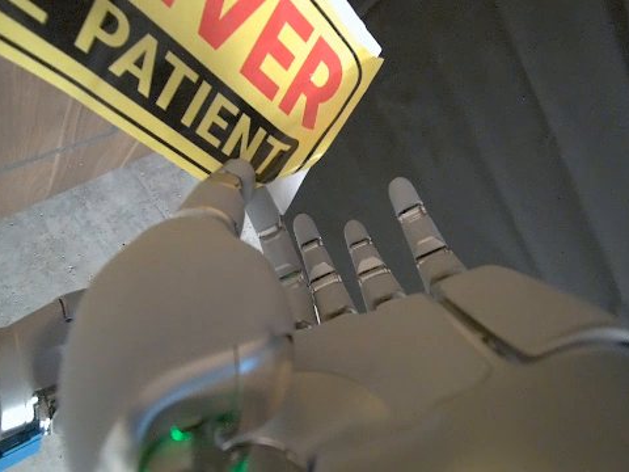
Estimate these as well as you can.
Along the camera's viewing axis, point (113, 222) is 66 cm out.
The estimated depth of point (600, 173) from the camera is 42 cm.
The distance from point (113, 222) to point (592, 227) is 91 cm.
Looking through the camera, point (509, 177) is about 48 cm away.
